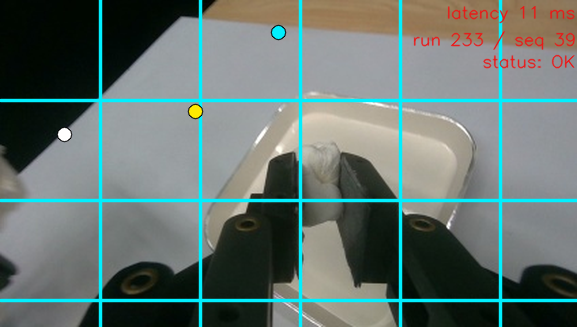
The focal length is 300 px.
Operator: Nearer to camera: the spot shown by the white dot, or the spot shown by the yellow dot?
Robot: The spot shown by the yellow dot
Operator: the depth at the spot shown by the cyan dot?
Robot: Roughly 35.9 centimetres
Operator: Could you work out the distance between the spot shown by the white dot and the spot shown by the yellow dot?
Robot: Roughly 22.8 centimetres
